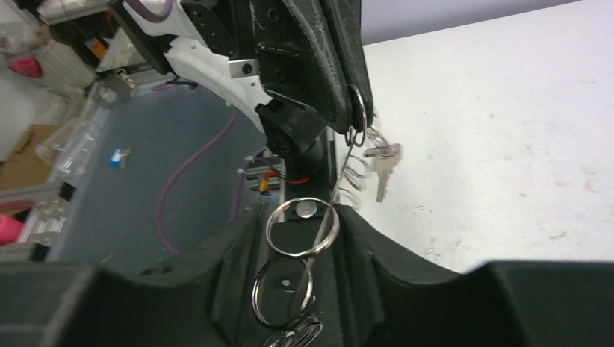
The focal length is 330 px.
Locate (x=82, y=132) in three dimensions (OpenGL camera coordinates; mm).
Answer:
(-483, 88, -688)

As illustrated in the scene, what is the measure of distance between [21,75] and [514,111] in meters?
2.90

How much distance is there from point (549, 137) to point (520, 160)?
5.7 centimetres

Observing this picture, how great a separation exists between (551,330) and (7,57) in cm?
291.1

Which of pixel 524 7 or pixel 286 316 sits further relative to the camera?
pixel 524 7

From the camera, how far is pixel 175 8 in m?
0.35

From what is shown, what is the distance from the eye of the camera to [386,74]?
1.941 ft

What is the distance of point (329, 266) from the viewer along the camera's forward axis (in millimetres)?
427

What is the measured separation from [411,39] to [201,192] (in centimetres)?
48.5

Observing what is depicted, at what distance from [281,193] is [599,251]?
0.40m

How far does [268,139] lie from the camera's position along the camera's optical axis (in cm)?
42.7

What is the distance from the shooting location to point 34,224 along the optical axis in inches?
23.64

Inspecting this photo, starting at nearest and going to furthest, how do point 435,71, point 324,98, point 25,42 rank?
point 324,98 → point 435,71 → point 25,42

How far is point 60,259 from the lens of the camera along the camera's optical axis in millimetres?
543

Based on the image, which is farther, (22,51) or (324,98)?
(22,51)

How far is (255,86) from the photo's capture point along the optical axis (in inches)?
16.49

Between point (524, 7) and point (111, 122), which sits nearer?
point (524, 7)

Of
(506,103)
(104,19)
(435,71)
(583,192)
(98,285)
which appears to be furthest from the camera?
(104,19)

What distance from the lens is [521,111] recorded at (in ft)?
1.59

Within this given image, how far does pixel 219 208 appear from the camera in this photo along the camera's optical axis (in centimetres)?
51.7

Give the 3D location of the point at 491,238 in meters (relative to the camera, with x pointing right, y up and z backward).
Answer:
(0.229, -0.080, -0.400)

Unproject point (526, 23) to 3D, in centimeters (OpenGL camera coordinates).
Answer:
(39.4, 27.0, -57.5)

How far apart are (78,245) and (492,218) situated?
2.131 ft
